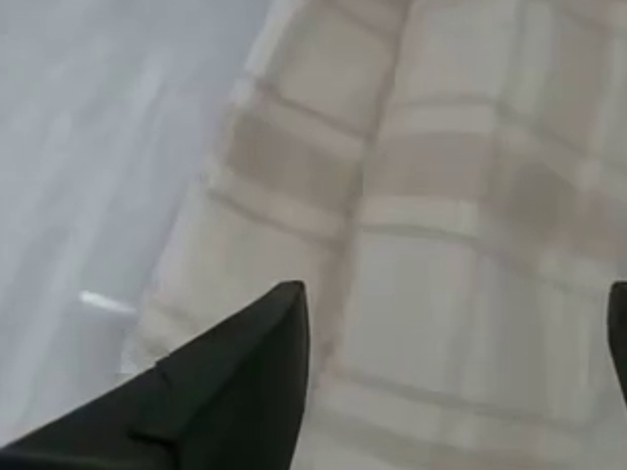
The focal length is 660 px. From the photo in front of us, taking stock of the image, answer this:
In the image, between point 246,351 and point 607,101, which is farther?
point 607,101

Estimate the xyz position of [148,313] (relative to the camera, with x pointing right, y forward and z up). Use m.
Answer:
(-0.049, 0.208, -0.024)

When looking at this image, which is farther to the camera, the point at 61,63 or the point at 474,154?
the point at 61,63

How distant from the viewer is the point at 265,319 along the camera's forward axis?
0.091 m

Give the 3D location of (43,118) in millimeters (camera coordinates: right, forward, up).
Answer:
(-82, 212, 36)

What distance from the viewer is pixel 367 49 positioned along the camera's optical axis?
0.217m

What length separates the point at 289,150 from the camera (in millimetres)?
211

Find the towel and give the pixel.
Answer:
(446,184)

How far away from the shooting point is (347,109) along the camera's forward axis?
215 millimetres

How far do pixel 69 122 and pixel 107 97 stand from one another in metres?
0.014

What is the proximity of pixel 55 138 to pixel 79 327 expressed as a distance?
0.192 ft

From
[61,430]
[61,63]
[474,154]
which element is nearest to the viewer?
[61,430]

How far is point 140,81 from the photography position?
21.7 centimetres

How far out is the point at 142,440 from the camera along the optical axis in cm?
6.3

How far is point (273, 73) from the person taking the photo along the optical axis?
21.0cm

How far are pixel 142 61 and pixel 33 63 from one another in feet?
0.105

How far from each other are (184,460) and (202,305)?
0.144 m

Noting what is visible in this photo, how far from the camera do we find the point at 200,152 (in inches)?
8.57
